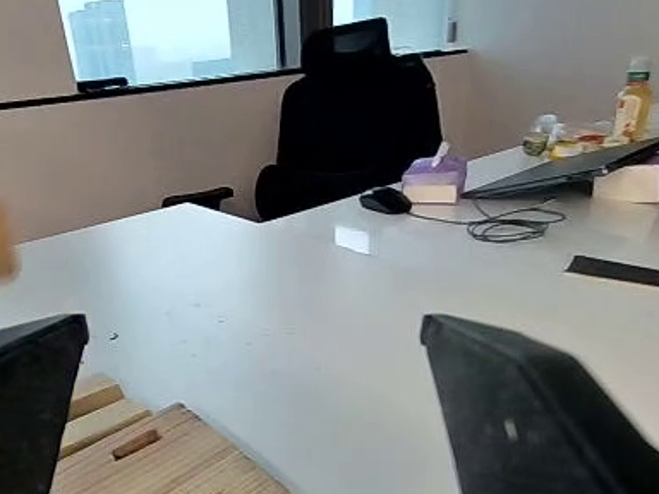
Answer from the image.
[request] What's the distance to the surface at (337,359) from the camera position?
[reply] 49.0 centimeters
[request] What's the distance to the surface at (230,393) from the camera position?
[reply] 44.0 centimeters
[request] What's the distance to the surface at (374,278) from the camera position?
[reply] 66.4 centimeters
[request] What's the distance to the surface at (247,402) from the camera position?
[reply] 42.8 centimeters
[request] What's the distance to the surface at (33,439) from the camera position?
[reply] 7.4 centimeters
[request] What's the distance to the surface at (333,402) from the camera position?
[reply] 42.6 centimeters
